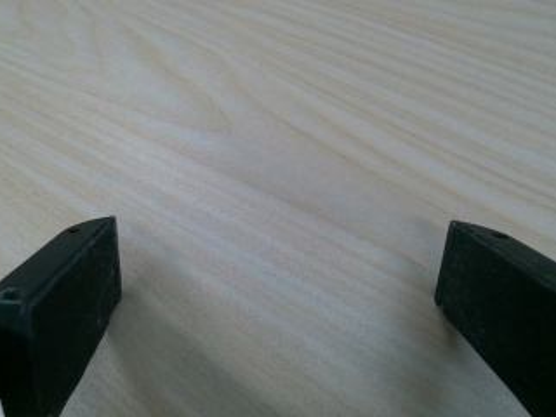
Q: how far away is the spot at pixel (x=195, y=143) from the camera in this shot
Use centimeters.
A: Roughly 12.3 centimeters from the viewpoint.
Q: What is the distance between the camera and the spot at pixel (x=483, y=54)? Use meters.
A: About 0.156 meters.
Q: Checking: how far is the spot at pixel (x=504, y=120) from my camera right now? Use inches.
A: Looks like 5.5 inches.
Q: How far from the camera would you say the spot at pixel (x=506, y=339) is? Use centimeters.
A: 7.3 centimeters or so.
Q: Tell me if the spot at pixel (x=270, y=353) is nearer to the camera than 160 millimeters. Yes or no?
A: Yes
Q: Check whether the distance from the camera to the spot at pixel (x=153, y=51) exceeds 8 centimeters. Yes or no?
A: Yes
